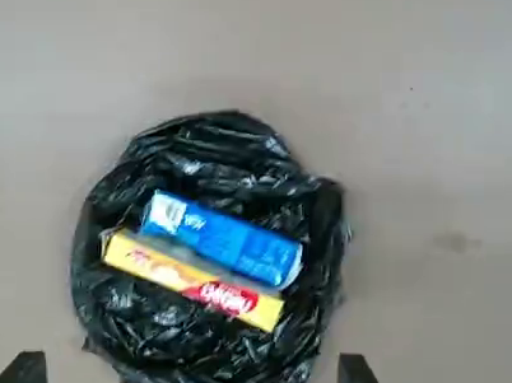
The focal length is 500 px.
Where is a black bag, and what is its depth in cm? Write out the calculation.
Position in the image: (206, 369)
Edges: (102, 178), (314, 357)
Size in pixels = √((314 − 102)² + (357 − 178)²) = 277 px
True size ≈ 32.6 cm
Depth = focal length × true size / size in pixels = 500 × 32.6 / 277 = 58.8 cm
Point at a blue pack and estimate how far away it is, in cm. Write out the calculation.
Position in the image: (251, 251)
Edges: (147, 208), (298, 270)
Size in pixels = √((298 − 147)² + (270 − 208)²) = 163 px
True size ≈ 18.4 cm
Depth = focal length × true size / size in pixels = 500 × 18.4 / 163 = 56.4 cm
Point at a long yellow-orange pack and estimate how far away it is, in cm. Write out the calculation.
Position in the image: (156, 261)
Edges: (104, 239), (279, 313)
Size in pixels = √((279 − 104)² + (313 − 239)²) = 190 px
True size ≈ 20.6 cm
Depth = focal length × true size / size in pixels = 500 × 20.6 / 190 = 54.2 cm
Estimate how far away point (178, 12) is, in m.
0.58
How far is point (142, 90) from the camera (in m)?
0.59
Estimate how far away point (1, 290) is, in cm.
63.5
